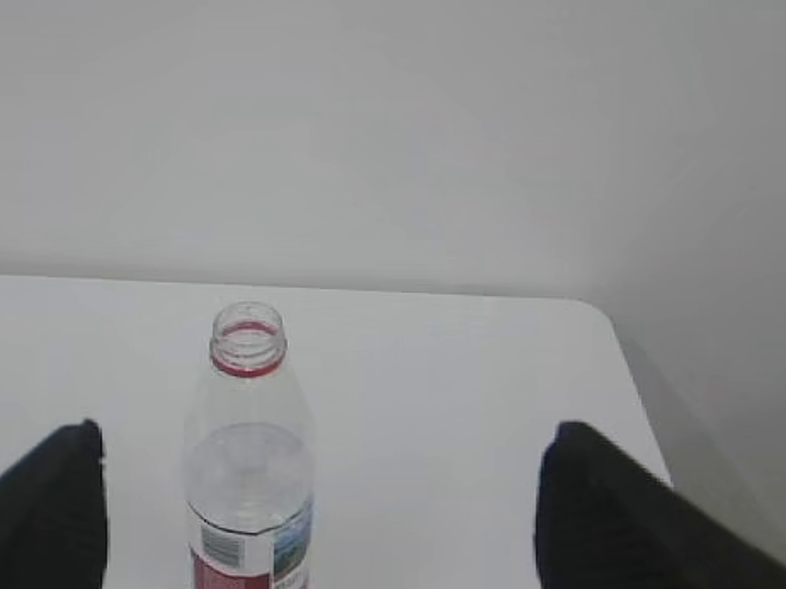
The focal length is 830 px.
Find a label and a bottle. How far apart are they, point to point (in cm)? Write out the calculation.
Label: pixel (249, 581), depth: about 39.1 cm
Bottle: pixel (249, 467), depth: about 35.7 cm
Difference in the image plane: about 6.1 cm
Depth difference = 39.1 - 35.7 = 3.4 cm
Distance = sqrt(difference in the image plane^2 + depth difference^2) = sqrt(6.1^2 + 3.4^2) = 7.0 cm
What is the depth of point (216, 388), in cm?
33.8
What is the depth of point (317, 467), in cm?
54.2
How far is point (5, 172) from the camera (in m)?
0.63
